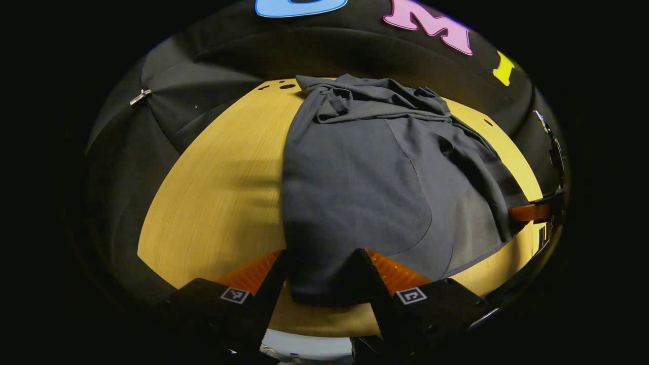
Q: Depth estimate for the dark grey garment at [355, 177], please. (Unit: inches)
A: 7.6 inches
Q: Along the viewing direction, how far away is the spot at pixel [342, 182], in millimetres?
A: 188 millimetres
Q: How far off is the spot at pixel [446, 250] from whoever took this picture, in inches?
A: 5.0 inches
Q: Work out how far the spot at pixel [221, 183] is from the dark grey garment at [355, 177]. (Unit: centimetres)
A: 18.1 centimetres
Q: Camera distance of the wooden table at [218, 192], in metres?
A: 0.184 metres
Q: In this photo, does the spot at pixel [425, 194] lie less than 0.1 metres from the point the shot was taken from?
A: no
